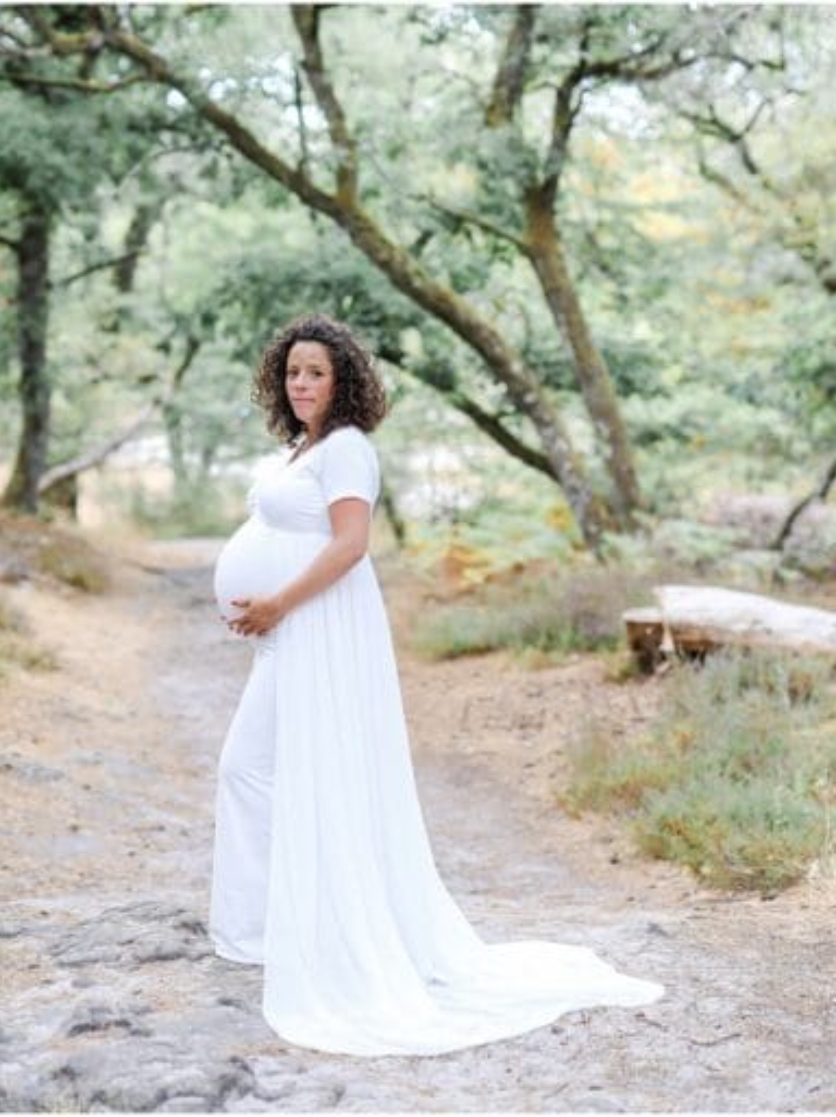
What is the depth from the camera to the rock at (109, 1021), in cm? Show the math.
Opposite edges: (60, 1022), (143, 1020)
Physical span parallel to the image plane ≈ 25.5 cm
Span in pixels = √((143 − 60)² + (1022 − 1020)²) = 83 px
Focal length ≈ 1430 px
Depth = focal length × physical span ÷ span in pixels = 1430 × 25.5 ÷ 83 = 439.3 cm
